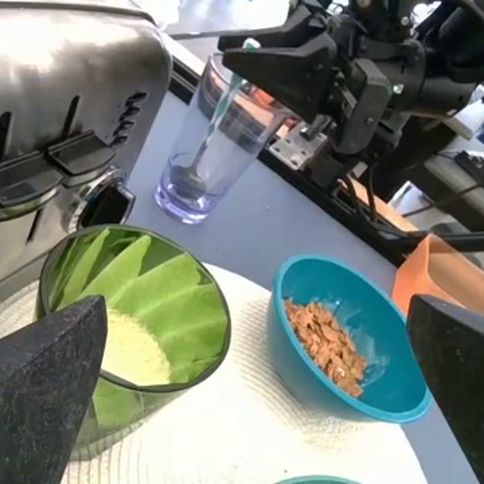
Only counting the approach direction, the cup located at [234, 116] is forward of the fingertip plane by 28.7 centimetres.
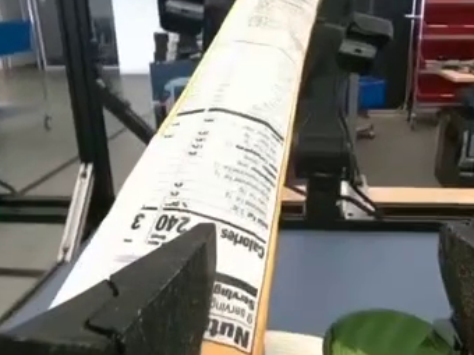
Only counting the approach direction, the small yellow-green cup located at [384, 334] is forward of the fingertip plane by 17.7 centimetres.
